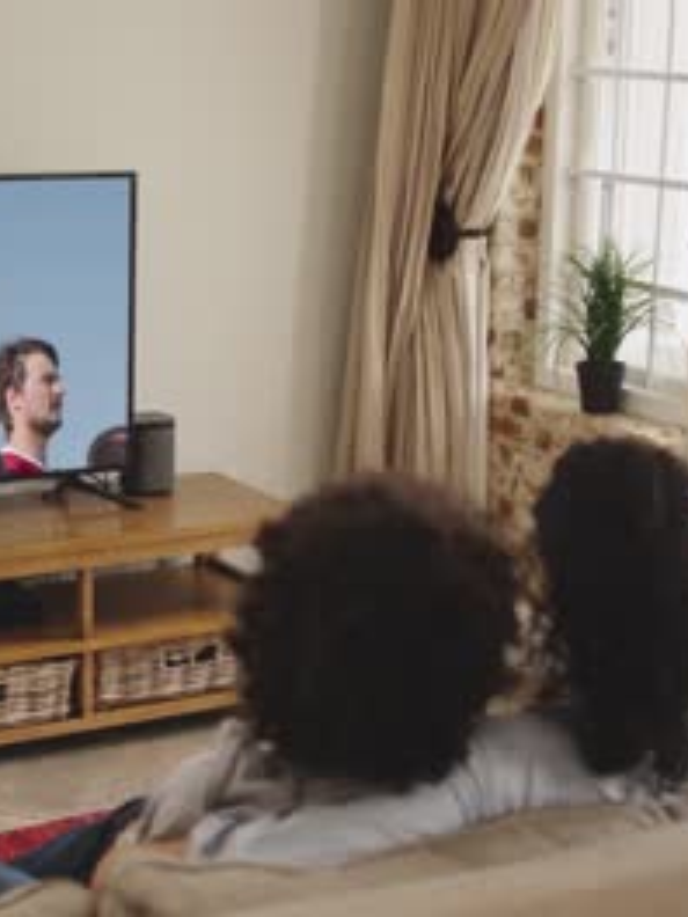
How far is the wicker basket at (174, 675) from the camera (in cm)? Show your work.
Endpoints: (96, 682), (236, 663)
Actual span ≈ 31.6 cm
Span in pixels = √((236 − 96)² + (682 − 663)²) = 141 px
Focal length ≈ 2160 px
Depth = focal length × actual span / span in pixels = 2160 × 31.6 / 141 = 484.1 cm
